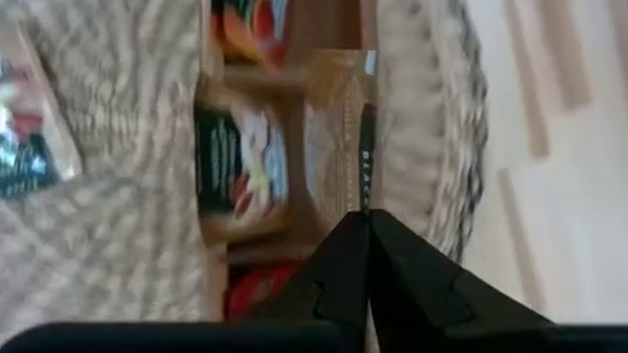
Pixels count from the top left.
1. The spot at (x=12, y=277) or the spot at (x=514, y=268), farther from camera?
the spot at (x=514, y=268)
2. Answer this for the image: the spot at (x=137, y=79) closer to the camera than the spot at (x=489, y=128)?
yes
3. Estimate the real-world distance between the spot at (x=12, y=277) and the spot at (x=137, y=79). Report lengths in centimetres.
10.9 cm
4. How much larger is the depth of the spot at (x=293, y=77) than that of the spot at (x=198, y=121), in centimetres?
3.1 cm
